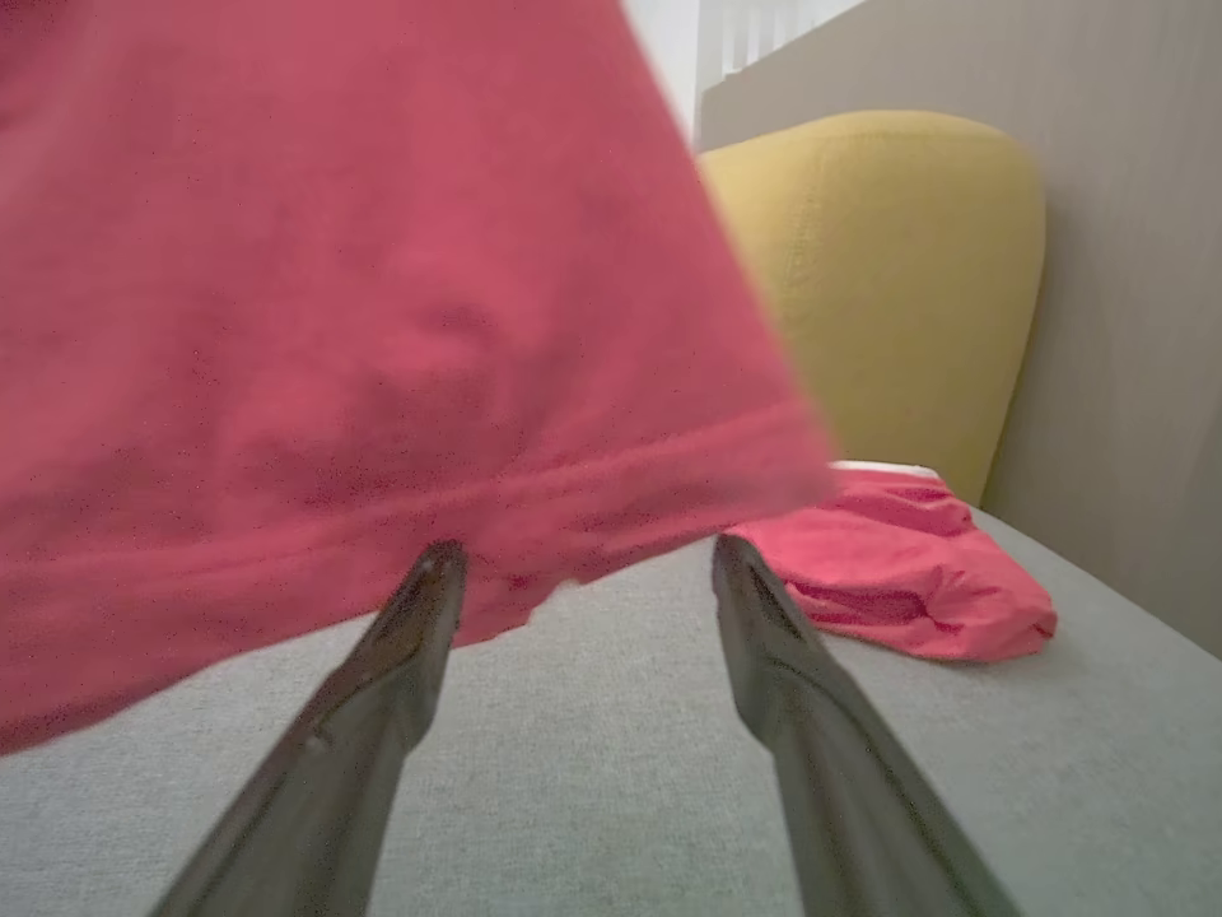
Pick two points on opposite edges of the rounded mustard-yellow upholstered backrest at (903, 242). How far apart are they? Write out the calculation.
Physical size ≈ 38.1 cm
Edge pixels: (842, 115), (998, 441)
Apparent size = √((998 − 842)² + (441 − 115)²) = 361 px
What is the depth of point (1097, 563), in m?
0.602
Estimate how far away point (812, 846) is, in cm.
6.8
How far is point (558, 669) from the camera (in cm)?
28.8
